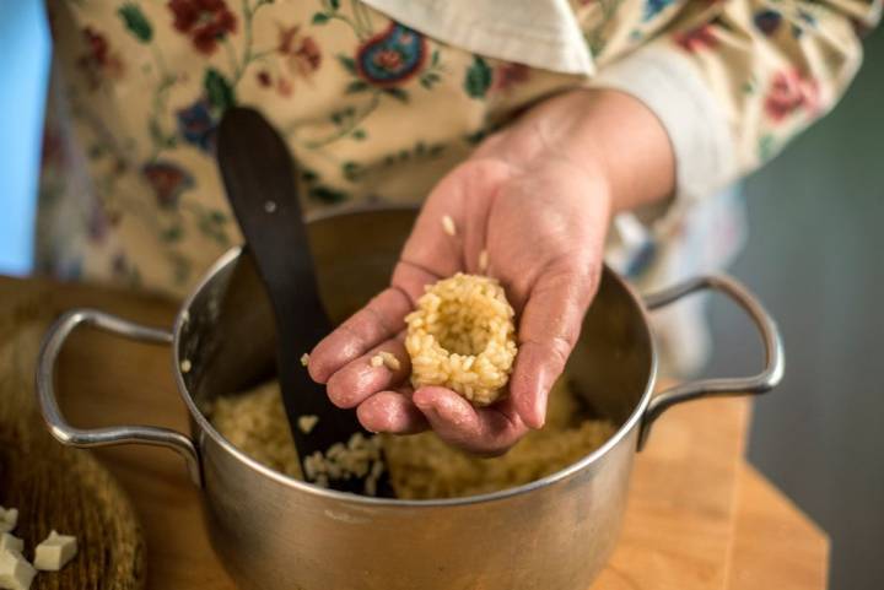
1. Can you tell how far the ball of rice seen at <463, 337> is from the camera? Measure in mm.
roughly 695 mm
2. When you look at this photo, can you tell me which of the two, the black plastic spatula seen at <284, 277> or the metal pot rim seen at <371, 499>, is positioned farther away from the camera that took it?
the black plastic spatula
3. For this image, is pixel <542, 334> less than 290 mm away from the camera?
no
4. Judge whether pixel <183, 128> lies more than 450 mm away from the camera.
yes
5. Give me the depth of pixel <30, 425>. Measure in mm.
roughly 728 mm
6. Quick check: how far is the ball of rice seen at <463, 337> from the black plastic spatula seen at <284, 277>? Measure in mm.
roughly 102 mm
